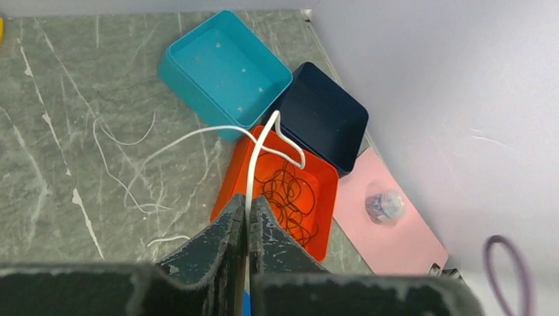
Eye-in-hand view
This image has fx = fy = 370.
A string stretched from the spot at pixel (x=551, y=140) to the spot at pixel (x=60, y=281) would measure 78.4 centimeters.
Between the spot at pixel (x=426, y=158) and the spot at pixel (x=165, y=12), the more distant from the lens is the spot at pixel (x=426, y=158).
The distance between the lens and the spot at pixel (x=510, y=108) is 67.7 centimeters.
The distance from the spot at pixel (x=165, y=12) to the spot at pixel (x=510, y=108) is 65.3 centimeters.
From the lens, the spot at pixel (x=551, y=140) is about 64.6 centimeters away.
